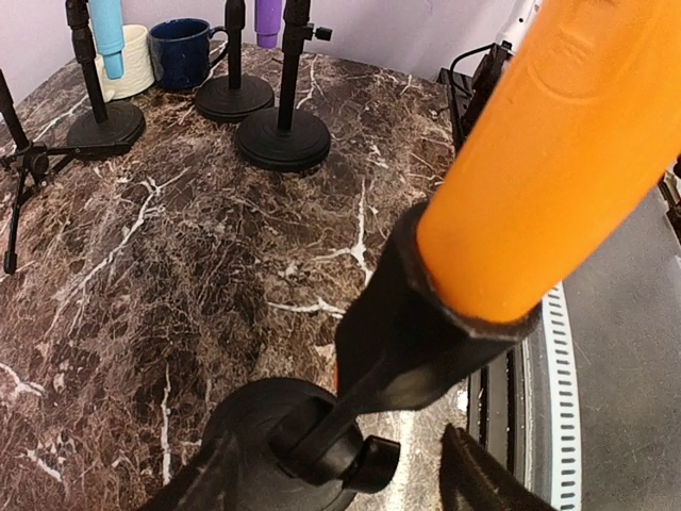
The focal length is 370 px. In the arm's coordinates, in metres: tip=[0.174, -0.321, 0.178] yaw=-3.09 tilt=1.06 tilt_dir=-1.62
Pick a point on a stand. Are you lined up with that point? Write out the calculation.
Stand: pixel (284, 138)
Where the gripper would land if it went straight down: (321, 461)
Error right in the image ≈ -0.032 m
Error up in the image ≈ 0.330 m
Image right, in the arm's axes = (cos(yaw), sin(yaw)) = (cos(-3.09), sin(-3.09)) = (-0.999, -0.052)
Image up, in the arm's axes = (-sin(yaw), cos(yaw)) = (0.052, -0.999)
Move = error right × image right + error up × image up = -0.032 × (-0.999, -0.052) + 0.330 × (0.052, -0.999) = (0.049, -0.328) m
Goal = tip + move = (0.174, -0.321) + (0.049, -0.328) = (0.223, -0.649) m
Length of the move = √(0.049² + (-0.328)²) = 0.332 m
Lined up (within 0.02 m)? 0.332 ≥ 0.02, so no
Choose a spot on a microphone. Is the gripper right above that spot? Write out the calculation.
Microphone: pixel (268, 42)
Where the gripper would land if it went straight down: (321, 461)
Error right in the image ≈ -0.065 m
Error up in the image ≈ 0.419 m
Image right, in the arm's axes = (cos(yaw), sin(yaw)) = (cos(-3.09), sin(-3.09)) = (-0.999, -0.052)
Image up, in the arm's axes = (-sin(yaw), cos(yaw)) = (0.052, -0.999)
Move = error right × image right + error up × image up = -0.065 × (-0.999, -0.052) + 0.419 × (0.052, -0.999) = (0.087, -0.415) m
Goal = tip + move = (0.174, -0.321) + (0.087, -0.415) = (0.261, -0.736) m
Length of the move = √(0.087² + (-0.415)²) = 0.424 m
Lined up (within 0.02 m)? 0.424 ≥ 0.02, so no
